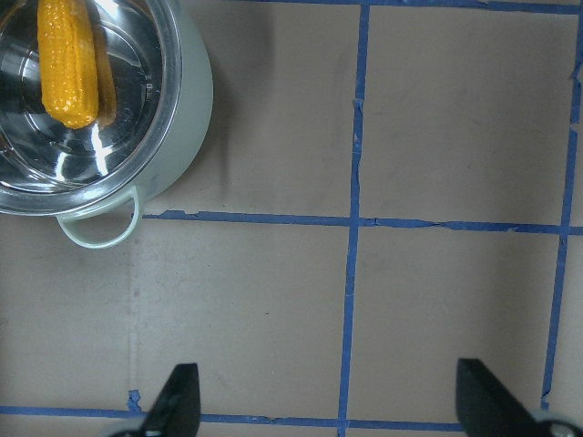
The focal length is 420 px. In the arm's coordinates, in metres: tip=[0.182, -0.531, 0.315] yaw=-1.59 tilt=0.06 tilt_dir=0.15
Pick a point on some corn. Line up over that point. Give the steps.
Corn: pixel (66, 35)
Spot straight below the gripper: (308, 260)
Gap right in the picture ≈ -0.212 m
Gap up in the picture ≈ 0.217 m
Picture right, in the arm's axes = (cos(yaw), sin(yaw)) = (cos(-1.59), sin(-1.59)) = (-0.019, -1.000)
Picture up, in the arm's axes = (-sin(yaw), cos(yaw)) = (1.000, -0.019)
Move = gap right × picture right + gap up × picture up = -0.212 × (-0.019, -1.000) + 0.217 × (1.000, -0.019) = (0.221, 0.208) m
Goal = tip + move = (0.182, -0.531) + (0.221, 0.208) = (0.403, -0.323) m
Distance to move = √(0.221² + 0.208²) = 0.303 m
Lined up before the move (within 0.02 m)? 0.303 ≥ 0.02, so no
